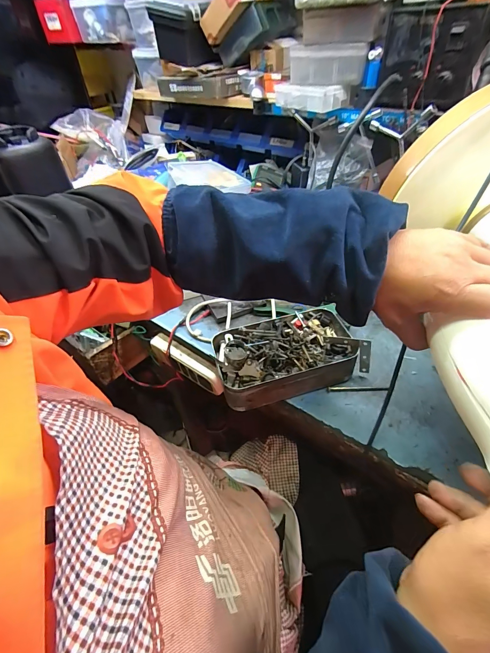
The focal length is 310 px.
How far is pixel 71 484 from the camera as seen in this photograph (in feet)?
0.574

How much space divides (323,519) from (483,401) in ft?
1.162

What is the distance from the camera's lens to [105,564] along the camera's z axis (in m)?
0.167

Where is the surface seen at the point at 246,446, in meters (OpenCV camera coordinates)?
(0.007, 0.258, 0.628)

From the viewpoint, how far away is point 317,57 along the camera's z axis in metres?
0.699

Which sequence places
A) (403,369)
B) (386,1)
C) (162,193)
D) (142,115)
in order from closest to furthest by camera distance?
(162,193) → (403,369) → (386,1) → (142,115)

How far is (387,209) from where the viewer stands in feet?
0.906

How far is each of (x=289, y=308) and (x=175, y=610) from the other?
1.574ft

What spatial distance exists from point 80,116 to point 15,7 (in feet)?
1.158

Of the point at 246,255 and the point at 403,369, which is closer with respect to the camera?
the point at 246,255

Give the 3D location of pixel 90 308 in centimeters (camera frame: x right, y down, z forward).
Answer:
(-13.7, -1.2, 28.8)

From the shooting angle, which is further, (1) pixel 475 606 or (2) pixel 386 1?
(2) pixel 386 1

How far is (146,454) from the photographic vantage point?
259 mm

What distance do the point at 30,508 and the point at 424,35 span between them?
2.806ft

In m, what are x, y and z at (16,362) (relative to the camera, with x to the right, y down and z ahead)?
(-0.127, 0.023, 0.179)

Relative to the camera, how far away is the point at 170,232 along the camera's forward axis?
0.328 meters

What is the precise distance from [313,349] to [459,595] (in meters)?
0.357

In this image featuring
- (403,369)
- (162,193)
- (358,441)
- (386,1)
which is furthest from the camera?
(386,1)

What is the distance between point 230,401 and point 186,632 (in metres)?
0.259

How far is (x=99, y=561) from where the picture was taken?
167mm

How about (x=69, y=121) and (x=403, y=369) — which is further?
(x=69, y=121)

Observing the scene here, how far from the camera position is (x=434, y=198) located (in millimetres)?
439

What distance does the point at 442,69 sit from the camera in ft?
1.905
